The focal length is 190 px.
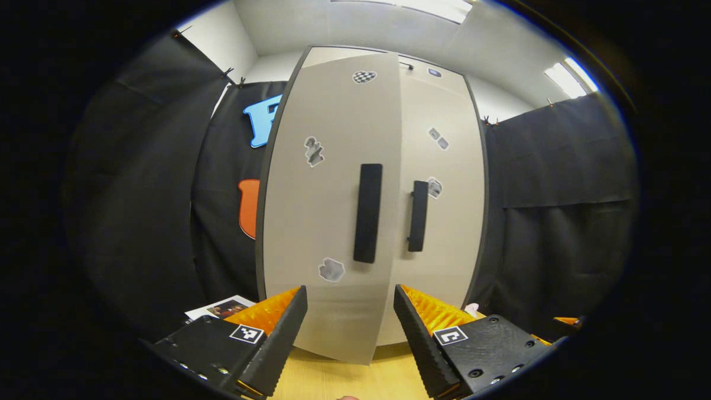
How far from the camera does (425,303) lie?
0.348 feet

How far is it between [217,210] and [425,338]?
947 millimetres

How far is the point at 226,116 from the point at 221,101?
0.526ft

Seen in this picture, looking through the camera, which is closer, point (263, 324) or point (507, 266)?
point (263, 324)

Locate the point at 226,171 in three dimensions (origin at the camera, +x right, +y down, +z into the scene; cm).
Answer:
(-64.5, -17.0, 77.5)

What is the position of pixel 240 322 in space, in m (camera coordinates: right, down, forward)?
(-0.068, 0.080, 0.072)

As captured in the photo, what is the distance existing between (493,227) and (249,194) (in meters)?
1.311

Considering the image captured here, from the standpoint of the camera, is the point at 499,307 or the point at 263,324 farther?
the point at 499,307

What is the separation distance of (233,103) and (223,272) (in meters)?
1.093

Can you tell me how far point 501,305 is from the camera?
2.406ft

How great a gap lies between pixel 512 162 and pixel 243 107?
1678 millimetres

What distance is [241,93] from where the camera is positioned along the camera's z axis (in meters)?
0.868

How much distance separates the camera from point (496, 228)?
86.1cm

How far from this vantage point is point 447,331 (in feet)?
0.210

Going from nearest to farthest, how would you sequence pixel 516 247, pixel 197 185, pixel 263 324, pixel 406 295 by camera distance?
pixel 263 324
pixel 406 295
pixel 197 185
pixel 516 247

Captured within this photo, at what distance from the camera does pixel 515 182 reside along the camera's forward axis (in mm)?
815

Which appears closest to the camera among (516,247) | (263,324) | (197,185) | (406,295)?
(263,324)

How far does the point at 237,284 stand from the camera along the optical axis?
71.0 centimetres

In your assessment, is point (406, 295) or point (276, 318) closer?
point (276, 318)

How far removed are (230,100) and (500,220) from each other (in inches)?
72.41

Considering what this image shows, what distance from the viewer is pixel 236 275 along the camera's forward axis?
0.713 m

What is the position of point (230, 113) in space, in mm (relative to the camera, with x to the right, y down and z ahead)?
(-734, -585, 824)

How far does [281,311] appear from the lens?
0.324 ft
